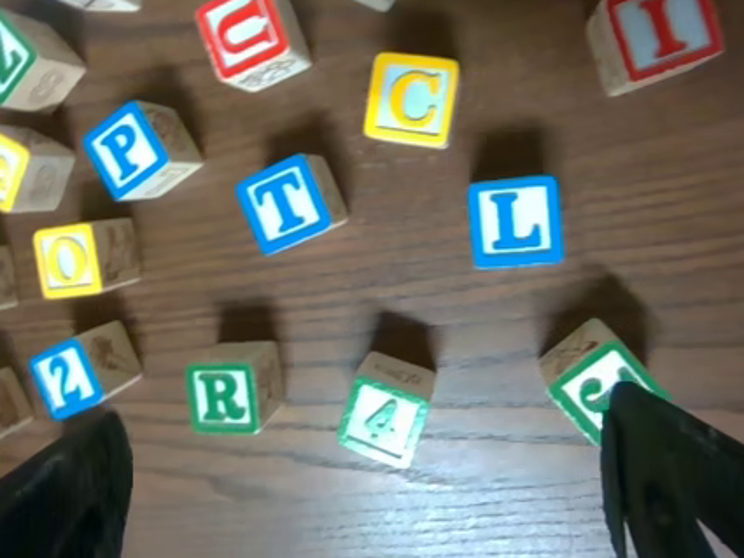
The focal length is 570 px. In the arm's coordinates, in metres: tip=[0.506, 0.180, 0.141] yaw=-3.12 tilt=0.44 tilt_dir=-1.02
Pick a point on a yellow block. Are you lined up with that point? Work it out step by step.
Yellow block: pixel (414, 88)
Going straight down, the gripper lands at: (434, 307)
Offset right in the picture ≈ -0.004 m
Offset up in the picture ≈ 0.082 m
Picture right, in the arm's axes = (cos(yaw), sin(yaw)) = (cos(-3.12), sin(-3.12)) = (-1.000, -0.022)
Picture up, in the arm's axes = (-sin(yaw), cos(yaw)) = (0.022, -1.000)
Move = offset right × picture right + offset up × picture up = -0.004 × (-1.000, -0.022) + 0.082 × (0.022, -1.000) = (0.006, -0.082) m
New position = tip + move = (0.506, 0.180) + (0.006, -0.082) = (0.512, 0.098) m
Length of the move = √(0.006² + (-0.082)²) = 0.082 m
Lined up (within 0.02 m)? 0.082 ≥ 0.02, so no
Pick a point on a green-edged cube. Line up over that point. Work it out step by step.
Green-edged cube: pixel (394, 383)
Going straight down, the gripper lands at: (434, 307)
Offset right in the picture ≈ -0.012 m
Offset up in the picture ≈ -0.027 m
Picture right, in the arm's axes = (cos(yaw), sin(yaw)) = (cos(-3.12), sin(-3.12)) = (-1.000, -0.022)
Picture up, in the arm's axes = (-sin(yaw), cos(yaw)) = (0.022, -1.000)
Move = offset right × picture right + offset up × picture up = -0.012 × (-1.000, -0.022) + (-0.027) × (0.022, -1.000) = (0.011, 0.027) m
New position = tip + move = (0.506, 0.180) + (0.011, 0.027) = (0.517, 0.207) m
Length of the move = √(0.011² + 0.027²) = 0.029 m
Lined up already (within 0.02 m)? 0.029 ≥ 0.02, so no
